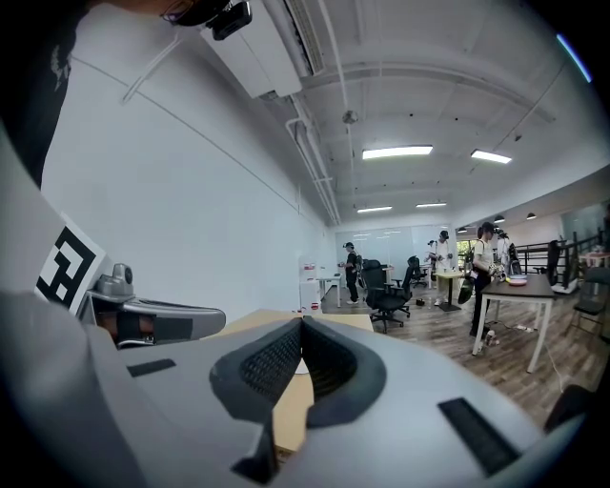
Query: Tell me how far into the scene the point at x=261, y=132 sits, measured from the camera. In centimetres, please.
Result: 143 cm.
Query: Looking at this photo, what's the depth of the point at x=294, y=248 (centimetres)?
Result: 221 cm.
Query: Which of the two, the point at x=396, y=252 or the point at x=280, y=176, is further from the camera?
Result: The point at x=396, y=252.
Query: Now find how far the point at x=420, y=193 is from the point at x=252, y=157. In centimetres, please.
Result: 552 cm.
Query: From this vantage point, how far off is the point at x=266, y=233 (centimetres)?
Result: 151 cm.
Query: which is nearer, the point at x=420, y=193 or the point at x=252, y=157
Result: The point at x=252, y=157.
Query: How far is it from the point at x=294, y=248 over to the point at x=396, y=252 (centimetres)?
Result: 395 cm.
